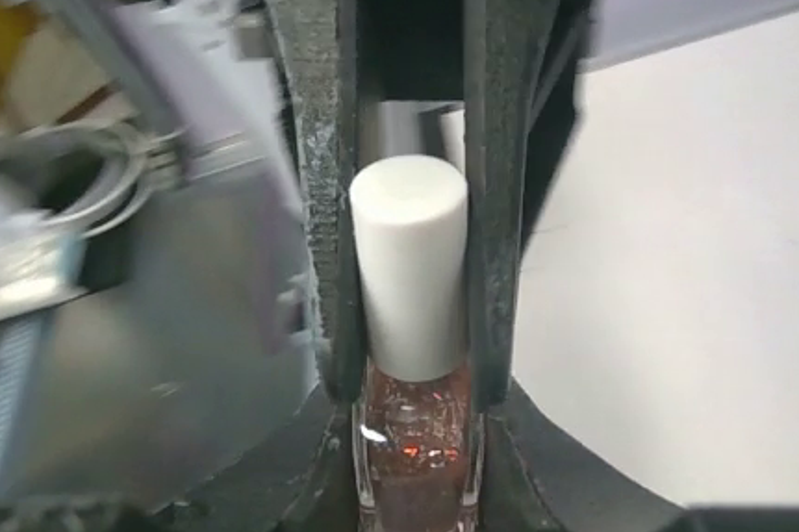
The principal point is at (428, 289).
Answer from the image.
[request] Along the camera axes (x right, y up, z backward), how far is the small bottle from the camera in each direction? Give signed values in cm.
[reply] -0.2, -2.2, -10.7
